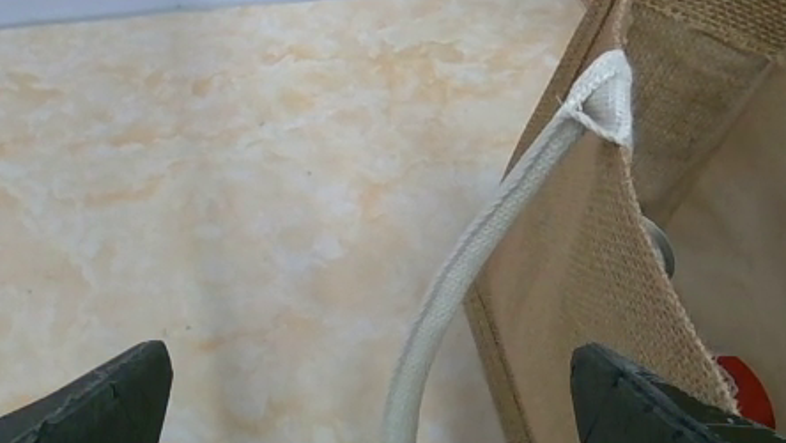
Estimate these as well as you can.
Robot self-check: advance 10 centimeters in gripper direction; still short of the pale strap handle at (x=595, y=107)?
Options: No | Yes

No

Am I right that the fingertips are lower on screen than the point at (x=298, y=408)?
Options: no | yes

no

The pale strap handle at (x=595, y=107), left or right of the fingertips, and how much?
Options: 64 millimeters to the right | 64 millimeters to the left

64 millimeters to the right

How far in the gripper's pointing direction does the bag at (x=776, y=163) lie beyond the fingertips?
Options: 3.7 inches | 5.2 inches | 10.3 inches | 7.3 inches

7.3 inches

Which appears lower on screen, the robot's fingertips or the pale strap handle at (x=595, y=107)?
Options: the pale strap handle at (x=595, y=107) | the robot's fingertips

the robot's fingertips

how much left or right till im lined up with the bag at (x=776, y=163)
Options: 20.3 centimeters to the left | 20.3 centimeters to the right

20.3 centimeters to the right

